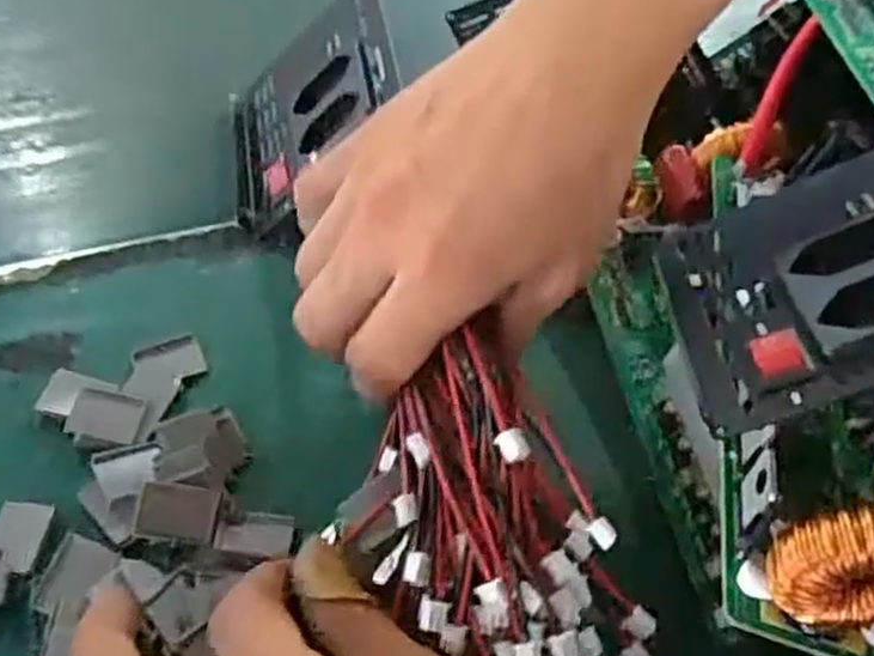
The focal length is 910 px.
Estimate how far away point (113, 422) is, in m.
0.318
